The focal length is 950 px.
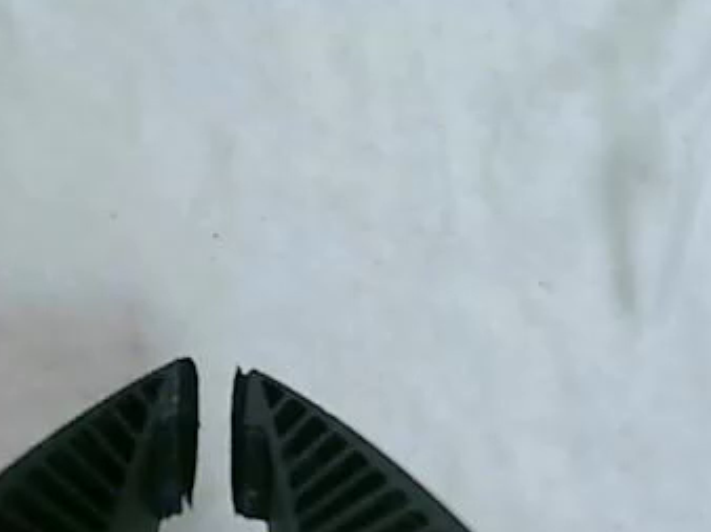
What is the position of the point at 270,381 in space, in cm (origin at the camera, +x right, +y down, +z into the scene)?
(-1.2, 1.6, 12.8)

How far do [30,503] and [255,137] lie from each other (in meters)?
0.08

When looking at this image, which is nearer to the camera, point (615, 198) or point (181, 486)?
point (181, 486)

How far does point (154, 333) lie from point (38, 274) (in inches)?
0.87

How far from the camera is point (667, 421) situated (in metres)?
0.16

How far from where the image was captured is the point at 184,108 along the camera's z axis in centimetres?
15.9

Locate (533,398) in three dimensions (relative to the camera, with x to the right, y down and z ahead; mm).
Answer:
(29, 22, 160)

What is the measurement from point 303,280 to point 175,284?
22mm

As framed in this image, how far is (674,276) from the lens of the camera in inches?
6.41

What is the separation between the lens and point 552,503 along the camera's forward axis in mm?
159

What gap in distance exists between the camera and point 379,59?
0.16 metres

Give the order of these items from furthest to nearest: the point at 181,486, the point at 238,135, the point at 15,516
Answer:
1. the point at 238,135
2. the point at 181,486
3. the point at 15,516

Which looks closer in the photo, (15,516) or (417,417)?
(15,516)

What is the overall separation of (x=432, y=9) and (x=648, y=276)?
57 millimetres

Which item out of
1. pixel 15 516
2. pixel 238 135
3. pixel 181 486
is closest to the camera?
pixel 15 516

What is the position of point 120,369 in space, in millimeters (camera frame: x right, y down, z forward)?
(-39, 17, 155)

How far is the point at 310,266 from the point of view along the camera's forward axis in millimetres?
159

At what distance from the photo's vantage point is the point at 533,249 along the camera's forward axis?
0.530 ft

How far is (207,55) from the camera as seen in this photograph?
16.0 centimetres

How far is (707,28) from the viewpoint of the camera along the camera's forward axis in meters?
0.17

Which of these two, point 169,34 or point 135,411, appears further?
point 169,34

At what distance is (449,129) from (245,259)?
41 mm

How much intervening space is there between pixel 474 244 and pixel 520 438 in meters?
0.03
